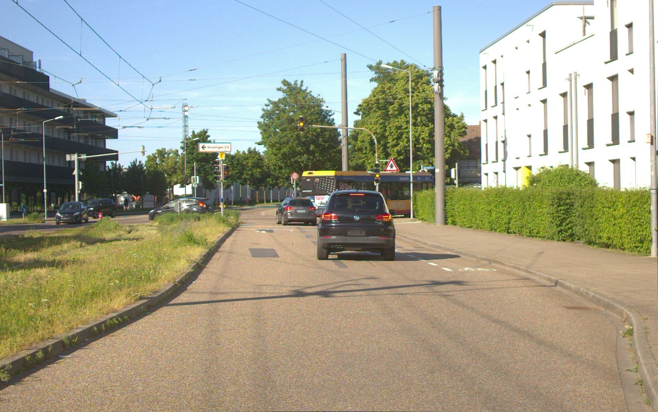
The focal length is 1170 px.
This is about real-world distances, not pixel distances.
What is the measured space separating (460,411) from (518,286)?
1167 centimetres

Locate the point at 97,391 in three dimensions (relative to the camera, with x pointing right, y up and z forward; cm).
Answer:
(-173, -142, 889)

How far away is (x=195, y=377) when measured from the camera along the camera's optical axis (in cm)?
964

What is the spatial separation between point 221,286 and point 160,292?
2.96 meters

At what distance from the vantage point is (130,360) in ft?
34.6

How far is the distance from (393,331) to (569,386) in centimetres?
374

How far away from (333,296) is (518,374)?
7491 millimetres

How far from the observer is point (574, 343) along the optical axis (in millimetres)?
12370

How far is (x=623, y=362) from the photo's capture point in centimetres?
1105

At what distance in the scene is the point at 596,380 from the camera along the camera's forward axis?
9856 millimetres

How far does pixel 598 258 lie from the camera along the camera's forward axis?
84.4ft

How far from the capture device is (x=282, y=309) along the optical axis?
51.1 ft

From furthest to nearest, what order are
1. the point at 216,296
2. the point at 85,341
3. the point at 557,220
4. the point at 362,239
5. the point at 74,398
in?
the point at 557,220
the point at 362,239
the point at 216,296
the point at 85,341
the point at 74,398

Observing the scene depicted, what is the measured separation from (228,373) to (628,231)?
65.7 feet

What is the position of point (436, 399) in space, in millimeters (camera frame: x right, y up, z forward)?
(832, -1479, 8877)

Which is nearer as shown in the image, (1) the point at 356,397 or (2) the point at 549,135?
(1) the point at 356,397

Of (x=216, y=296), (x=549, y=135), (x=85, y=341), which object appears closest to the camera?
(x=85, y=341)

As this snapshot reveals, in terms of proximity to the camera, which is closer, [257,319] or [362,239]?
[257,319]

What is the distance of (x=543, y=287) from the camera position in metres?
19.8

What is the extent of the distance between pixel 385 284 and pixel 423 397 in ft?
36.8

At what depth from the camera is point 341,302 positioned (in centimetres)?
1666

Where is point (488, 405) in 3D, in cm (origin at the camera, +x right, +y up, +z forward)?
(118, -148, 862)

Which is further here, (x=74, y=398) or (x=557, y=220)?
(x=557, y=220)
